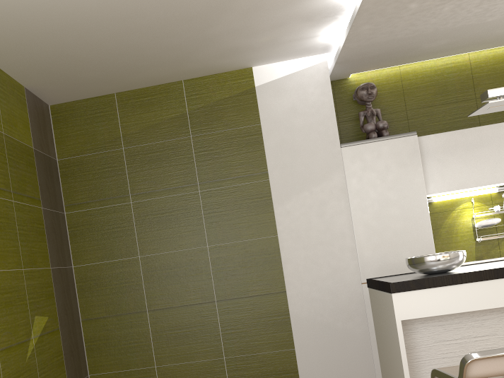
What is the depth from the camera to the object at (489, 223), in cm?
475.4
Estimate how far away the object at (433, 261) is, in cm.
347.9
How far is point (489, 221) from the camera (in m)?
4.729
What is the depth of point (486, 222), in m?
4.729
